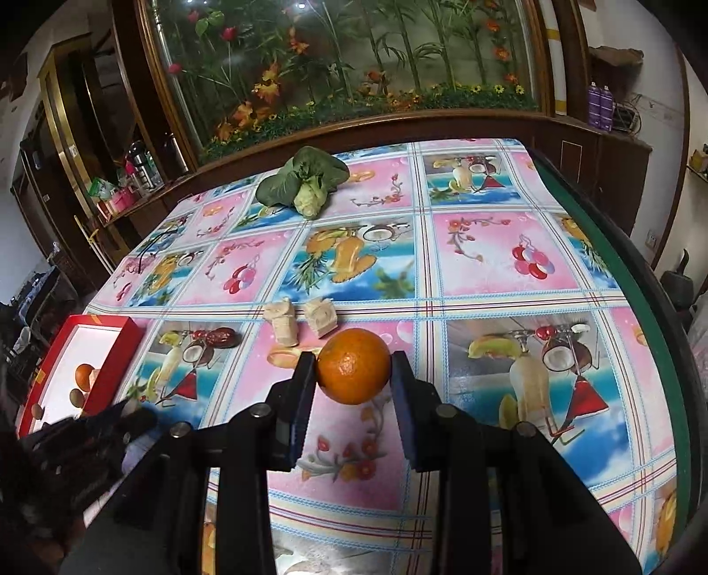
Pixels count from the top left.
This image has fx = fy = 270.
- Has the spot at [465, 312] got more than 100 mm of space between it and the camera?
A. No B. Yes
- B
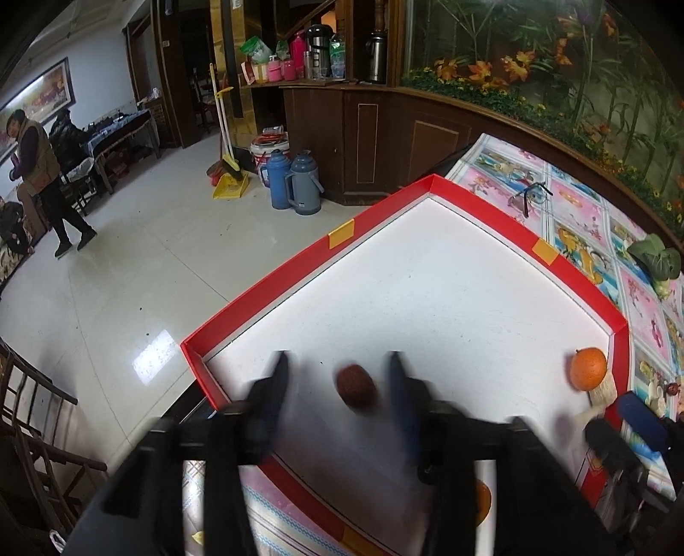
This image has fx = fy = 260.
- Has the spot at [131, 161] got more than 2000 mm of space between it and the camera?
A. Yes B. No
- A
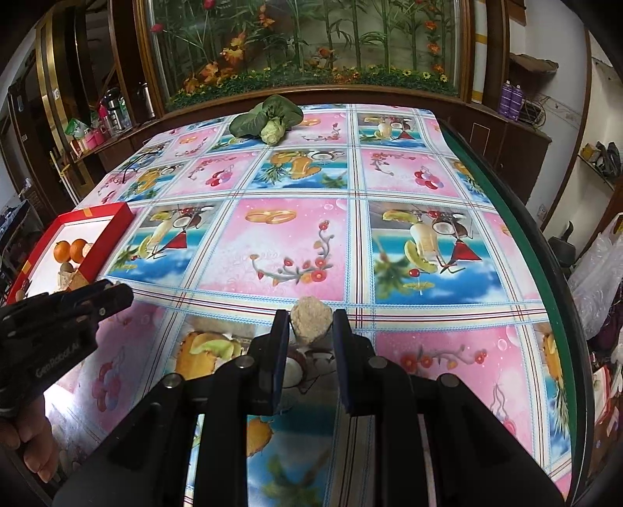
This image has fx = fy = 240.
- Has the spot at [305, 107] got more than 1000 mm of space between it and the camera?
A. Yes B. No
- B
